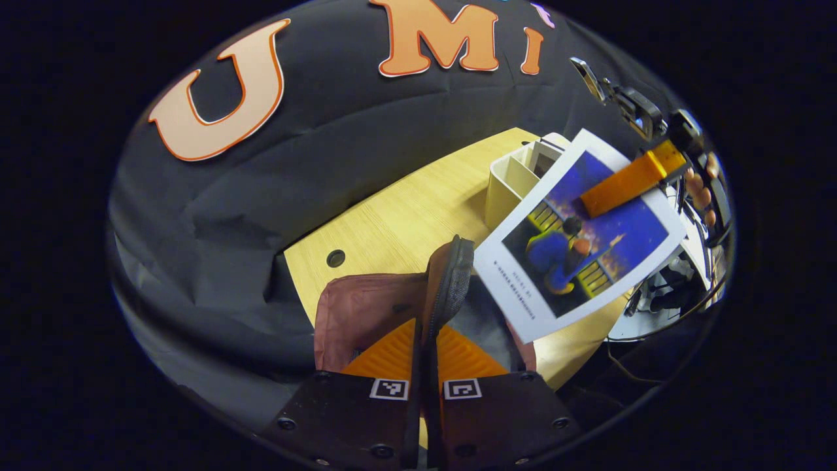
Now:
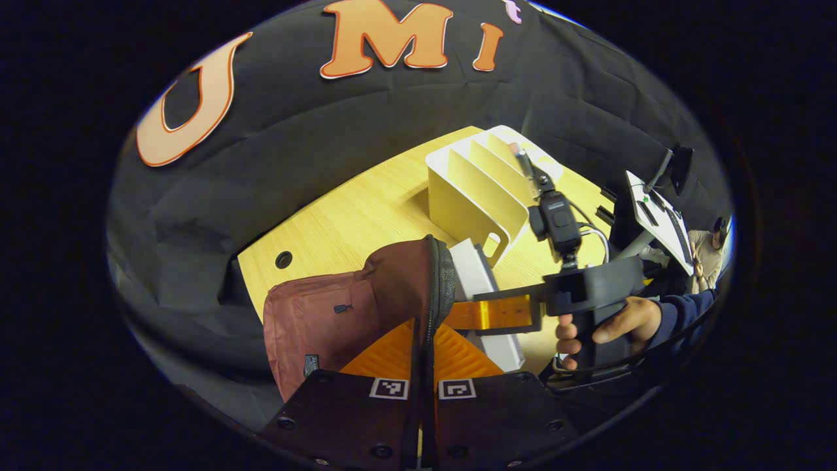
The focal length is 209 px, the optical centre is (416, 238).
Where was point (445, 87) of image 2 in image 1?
[496, 90]
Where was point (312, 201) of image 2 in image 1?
[364, 200]
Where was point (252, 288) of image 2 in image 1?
[300, 285]
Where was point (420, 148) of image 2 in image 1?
[470, 149]
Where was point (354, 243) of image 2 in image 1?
[410, 243]
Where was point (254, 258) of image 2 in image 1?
[303, 255]
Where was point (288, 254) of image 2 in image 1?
[340, 252]
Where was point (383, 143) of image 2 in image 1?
[436, 144]
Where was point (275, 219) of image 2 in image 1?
[326, 216]
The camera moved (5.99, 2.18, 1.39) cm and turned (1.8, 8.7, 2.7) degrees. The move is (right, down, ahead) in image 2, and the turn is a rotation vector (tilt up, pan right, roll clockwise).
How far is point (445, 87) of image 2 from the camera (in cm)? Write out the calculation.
Same point in image 1: (496, 90)
Lens distortion: too large to triangulate
Depth by eye: about 49.1 cm
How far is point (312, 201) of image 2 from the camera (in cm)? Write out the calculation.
Same point in image 1: (364, 200)
Lens distortion: too large to triangulate
Depth by eye: about 57.5 cm
